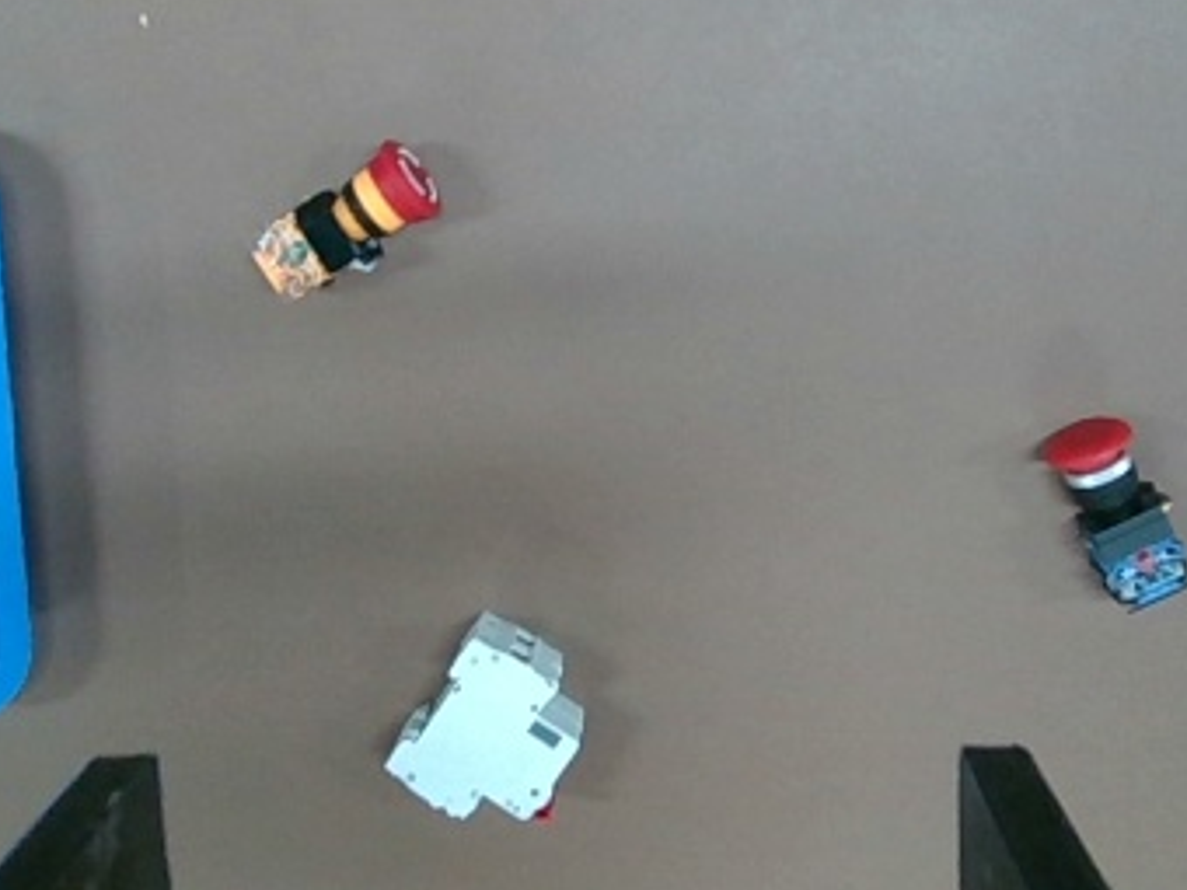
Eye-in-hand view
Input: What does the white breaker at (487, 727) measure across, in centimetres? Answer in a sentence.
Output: The width of the white breaker at (487, 727) is 6.4 centimetres.
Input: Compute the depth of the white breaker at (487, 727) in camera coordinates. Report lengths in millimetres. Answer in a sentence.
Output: The white breaker at (487, 727) lies at roughly 583 millimetres from the camera.
